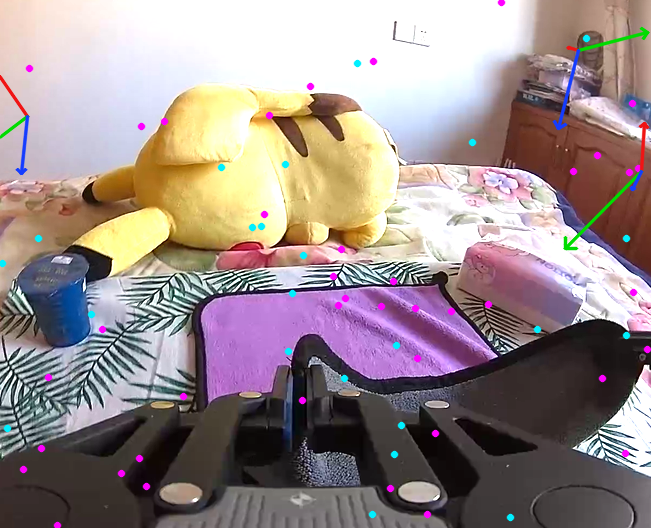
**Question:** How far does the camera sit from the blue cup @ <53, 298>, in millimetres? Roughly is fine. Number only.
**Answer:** 278

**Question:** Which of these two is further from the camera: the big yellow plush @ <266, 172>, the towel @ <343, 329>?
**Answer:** big yellow plush

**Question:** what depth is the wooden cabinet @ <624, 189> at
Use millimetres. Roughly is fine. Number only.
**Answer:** 1140

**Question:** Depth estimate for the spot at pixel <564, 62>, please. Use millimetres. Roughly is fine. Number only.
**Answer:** 1344

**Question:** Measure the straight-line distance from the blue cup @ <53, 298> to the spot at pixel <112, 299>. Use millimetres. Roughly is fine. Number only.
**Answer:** 92

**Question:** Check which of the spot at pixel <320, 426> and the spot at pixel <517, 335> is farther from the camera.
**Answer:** spot at pixel <517, 335>

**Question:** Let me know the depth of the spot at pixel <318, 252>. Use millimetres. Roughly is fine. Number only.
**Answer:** 556

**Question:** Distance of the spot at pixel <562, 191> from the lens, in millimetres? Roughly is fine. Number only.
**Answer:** 1462

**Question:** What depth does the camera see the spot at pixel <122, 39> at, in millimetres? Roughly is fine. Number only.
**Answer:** 1168

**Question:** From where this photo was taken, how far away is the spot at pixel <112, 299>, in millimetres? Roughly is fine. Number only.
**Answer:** 369

